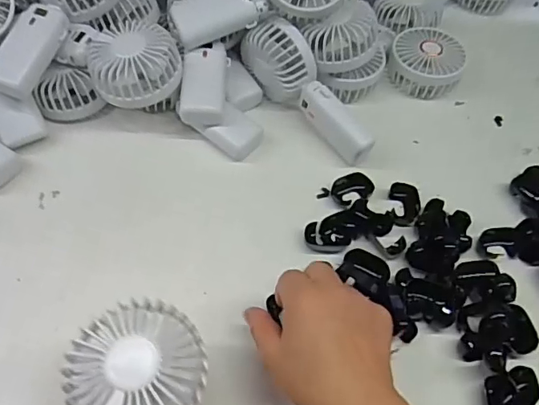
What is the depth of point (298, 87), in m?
0.50
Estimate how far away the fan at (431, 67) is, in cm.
58.2
